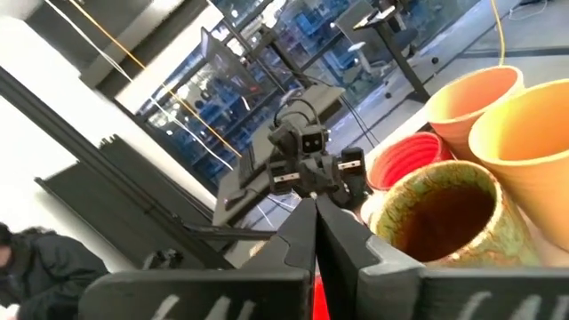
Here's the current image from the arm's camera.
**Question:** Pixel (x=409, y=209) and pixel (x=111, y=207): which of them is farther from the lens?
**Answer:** pixel (x=111, y=207)

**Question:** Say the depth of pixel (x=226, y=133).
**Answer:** roughly 415 cm

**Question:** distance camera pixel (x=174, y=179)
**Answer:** roughly 403 cm

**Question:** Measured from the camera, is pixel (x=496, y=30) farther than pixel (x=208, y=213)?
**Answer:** no

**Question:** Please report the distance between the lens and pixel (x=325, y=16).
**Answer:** roughly 380 cm

